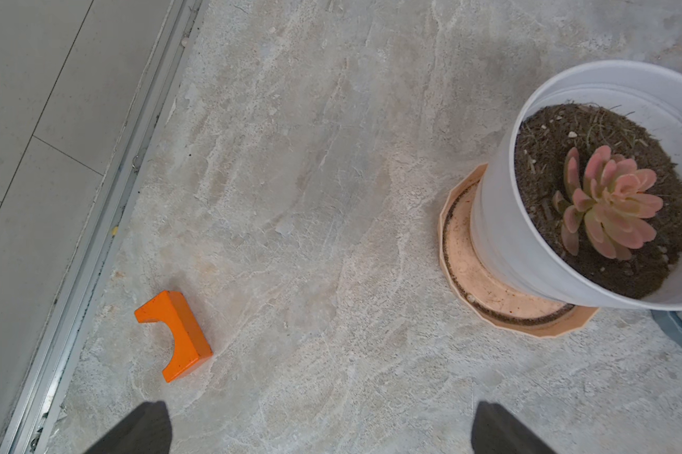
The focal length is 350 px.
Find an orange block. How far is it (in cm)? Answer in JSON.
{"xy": [166, 309], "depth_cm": 27.0}
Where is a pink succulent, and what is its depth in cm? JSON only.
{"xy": [614, 205], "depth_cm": 19.8}
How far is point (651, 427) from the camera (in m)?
0.258
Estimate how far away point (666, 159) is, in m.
0.218
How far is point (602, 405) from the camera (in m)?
0.263
